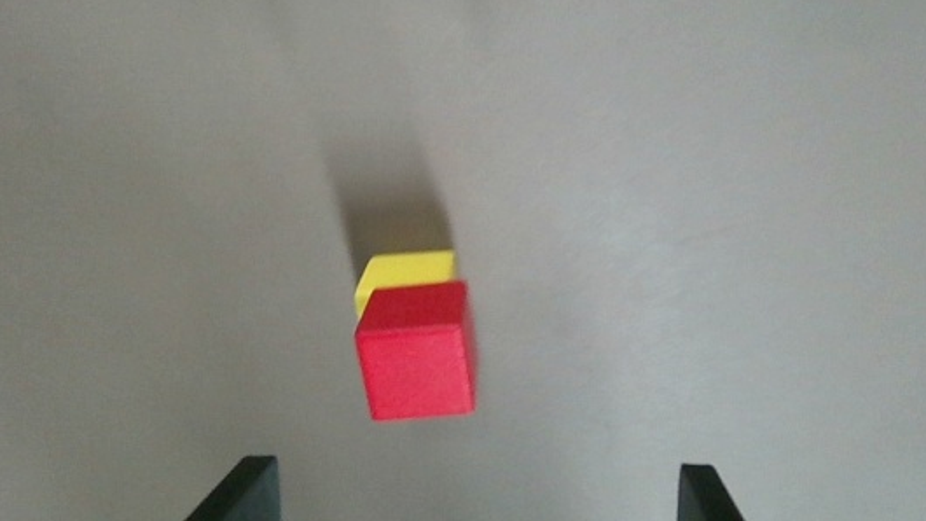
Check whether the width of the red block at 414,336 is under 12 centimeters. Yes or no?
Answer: yes
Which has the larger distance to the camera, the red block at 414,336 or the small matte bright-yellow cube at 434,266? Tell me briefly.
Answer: the small matte bright-yellow cube
